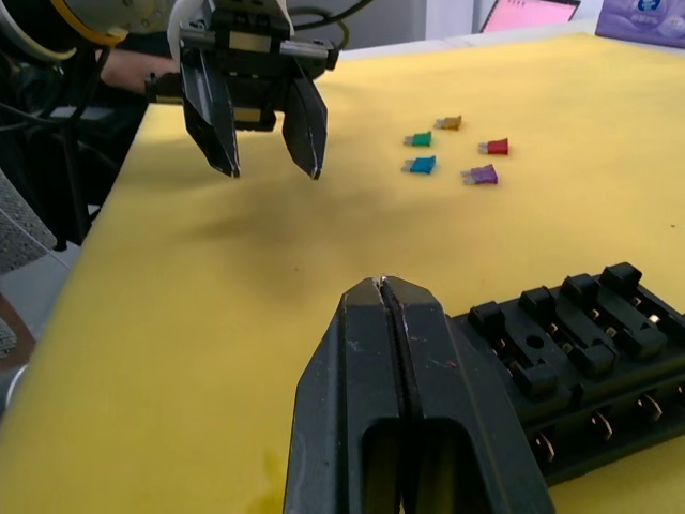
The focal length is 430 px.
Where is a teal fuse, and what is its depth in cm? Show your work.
Position in the image: (422, 165)
Edges: (405, 165), (435, 165)
Size in pixels = 435 - 405 = 30 px
Real size ~ 1.8 cm
Distance from the camera = focal length * real size / size in pixels = 430 * 1.8 / 30 = 25.8 cm
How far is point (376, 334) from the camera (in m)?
0.07
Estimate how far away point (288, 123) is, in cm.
19.6
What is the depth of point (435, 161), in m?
0.26
